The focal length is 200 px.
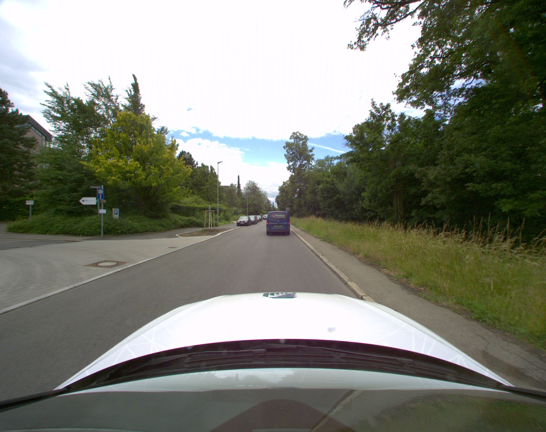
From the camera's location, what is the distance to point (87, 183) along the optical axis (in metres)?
13.1

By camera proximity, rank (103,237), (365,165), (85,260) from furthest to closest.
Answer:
(365,165)
(103,237)
(85,260)

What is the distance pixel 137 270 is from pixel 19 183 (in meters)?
23.7

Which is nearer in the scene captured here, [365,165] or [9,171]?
[365,165]

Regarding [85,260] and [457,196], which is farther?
[457,196]

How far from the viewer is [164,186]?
1643 centimetres

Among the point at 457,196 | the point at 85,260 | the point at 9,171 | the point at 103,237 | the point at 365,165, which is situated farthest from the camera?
the point at 9,171

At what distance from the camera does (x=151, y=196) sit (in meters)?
17.1

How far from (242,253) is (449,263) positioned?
6.31 metres

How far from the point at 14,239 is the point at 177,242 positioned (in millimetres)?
8299

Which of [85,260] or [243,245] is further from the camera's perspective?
[243,245]

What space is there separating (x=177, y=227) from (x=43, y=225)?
341 inches

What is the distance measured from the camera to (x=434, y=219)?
13.6 meters

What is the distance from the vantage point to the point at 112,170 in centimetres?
1301

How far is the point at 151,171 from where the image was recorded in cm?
1506

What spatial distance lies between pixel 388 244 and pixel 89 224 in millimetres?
16377

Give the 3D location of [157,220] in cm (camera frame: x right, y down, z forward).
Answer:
(-1076, 51, 1847)

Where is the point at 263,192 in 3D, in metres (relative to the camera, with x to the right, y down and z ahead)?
(-5.01, -8.24, 75.76)

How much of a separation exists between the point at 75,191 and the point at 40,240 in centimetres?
474

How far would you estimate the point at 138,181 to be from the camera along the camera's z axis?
1397 cm

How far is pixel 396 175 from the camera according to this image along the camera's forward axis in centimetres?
1383

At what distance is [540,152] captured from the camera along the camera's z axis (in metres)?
7.63

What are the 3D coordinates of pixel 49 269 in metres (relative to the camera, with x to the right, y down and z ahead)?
(-5.92, 1.41, 5.33)
